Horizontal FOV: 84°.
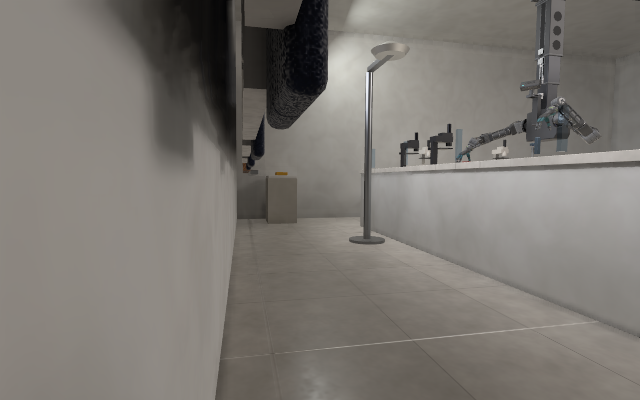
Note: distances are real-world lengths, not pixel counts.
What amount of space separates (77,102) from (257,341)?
1472 mm

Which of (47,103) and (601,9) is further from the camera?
(601,9)

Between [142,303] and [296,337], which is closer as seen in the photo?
[142,303]

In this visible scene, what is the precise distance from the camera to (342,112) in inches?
248.93

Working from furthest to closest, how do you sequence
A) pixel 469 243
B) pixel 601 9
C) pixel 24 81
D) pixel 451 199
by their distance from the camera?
pixel 601 9 → pixel 451 199 → pixel 469 243 → pixel 24 81

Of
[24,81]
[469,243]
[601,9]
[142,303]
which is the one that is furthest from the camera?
[601,9]

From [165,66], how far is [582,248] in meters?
2.123

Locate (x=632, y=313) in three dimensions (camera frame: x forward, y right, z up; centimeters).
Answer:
(159.0, 140.7, -51.1)

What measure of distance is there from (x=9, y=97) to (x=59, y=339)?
0.368 ft

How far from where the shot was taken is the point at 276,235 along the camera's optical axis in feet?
14.181

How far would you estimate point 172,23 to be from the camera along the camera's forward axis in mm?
455

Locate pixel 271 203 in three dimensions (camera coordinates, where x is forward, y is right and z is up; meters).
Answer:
(5.423, -0.744, -0.054)

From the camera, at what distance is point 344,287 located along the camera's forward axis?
2.261 m

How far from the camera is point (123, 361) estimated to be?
0.261 metres

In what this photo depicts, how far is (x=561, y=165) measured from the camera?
1.939 m

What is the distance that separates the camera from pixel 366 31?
6.235 m

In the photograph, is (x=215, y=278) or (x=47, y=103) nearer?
(x=47, y=103)

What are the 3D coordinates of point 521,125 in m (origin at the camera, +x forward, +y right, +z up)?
(3.276, 1.869, 0.691)

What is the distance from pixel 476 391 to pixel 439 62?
21.723ft

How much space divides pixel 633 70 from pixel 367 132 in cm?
703.0

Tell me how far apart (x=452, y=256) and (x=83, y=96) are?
3.064m

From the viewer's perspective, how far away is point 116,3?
251 millimetres

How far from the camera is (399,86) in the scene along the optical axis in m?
6.527
